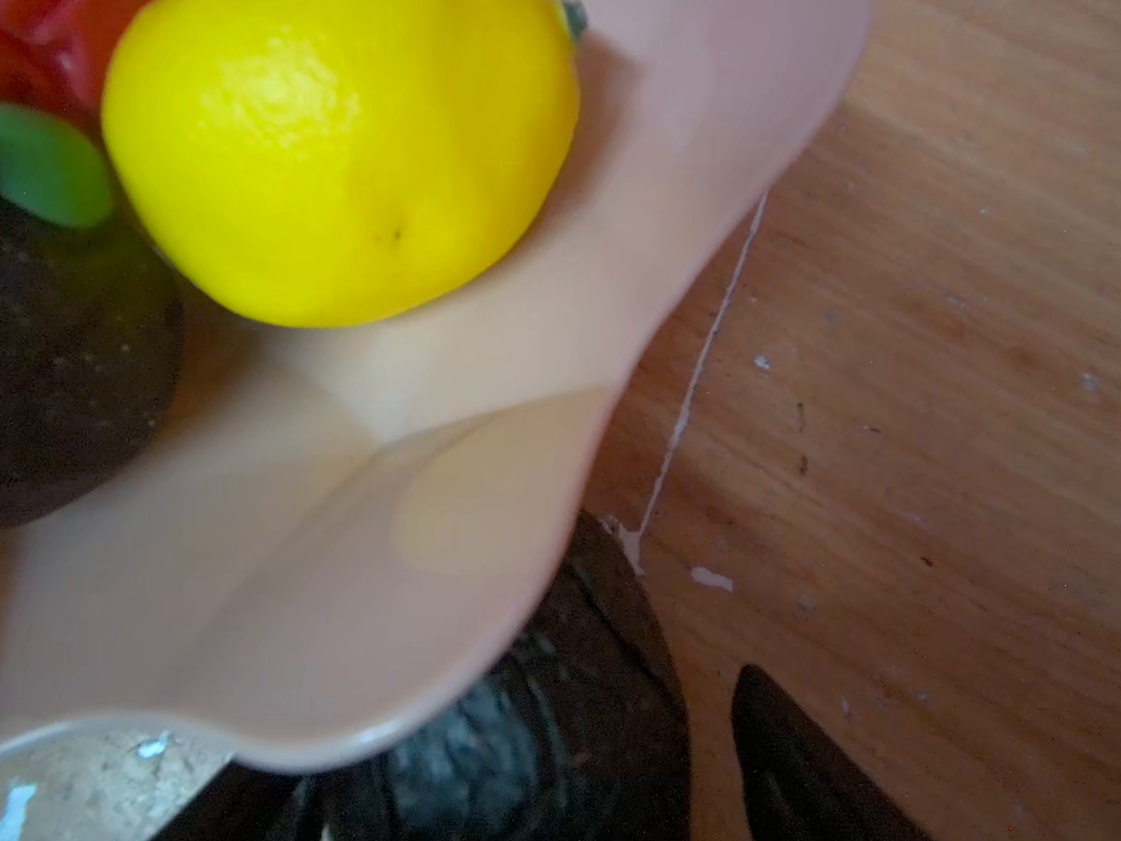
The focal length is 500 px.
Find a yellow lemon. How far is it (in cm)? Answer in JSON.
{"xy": [335, 144], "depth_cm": 7.2}
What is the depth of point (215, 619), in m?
0.070
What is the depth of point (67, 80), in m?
0.086
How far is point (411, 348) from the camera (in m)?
0.107
